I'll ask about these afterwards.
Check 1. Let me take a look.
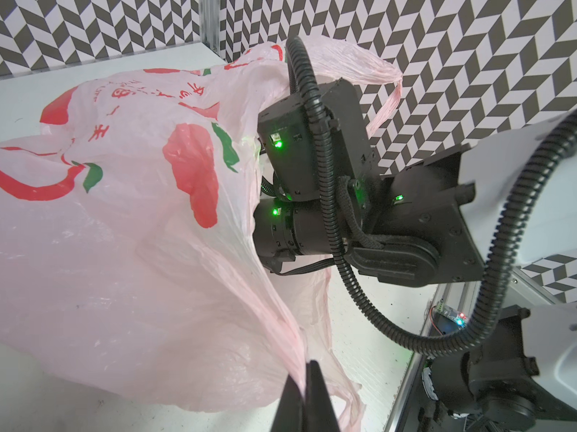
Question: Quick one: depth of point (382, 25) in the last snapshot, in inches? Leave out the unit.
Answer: 17.1

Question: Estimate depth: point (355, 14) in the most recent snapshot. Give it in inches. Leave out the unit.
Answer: 17.7

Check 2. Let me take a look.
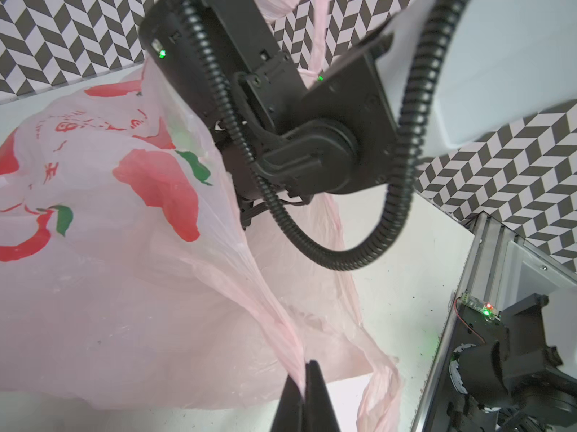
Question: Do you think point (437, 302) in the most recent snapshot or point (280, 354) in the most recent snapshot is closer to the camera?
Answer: point (280, 354) in the most recent snapshot

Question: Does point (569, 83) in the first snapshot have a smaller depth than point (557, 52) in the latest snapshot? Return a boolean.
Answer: False

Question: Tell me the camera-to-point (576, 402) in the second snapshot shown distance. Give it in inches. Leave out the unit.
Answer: 6.8

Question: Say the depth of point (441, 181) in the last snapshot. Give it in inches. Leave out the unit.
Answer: 19.9

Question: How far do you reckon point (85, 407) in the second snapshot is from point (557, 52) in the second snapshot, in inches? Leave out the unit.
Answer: 14.3

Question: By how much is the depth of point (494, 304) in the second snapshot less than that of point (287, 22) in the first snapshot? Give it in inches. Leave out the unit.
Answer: 6.7

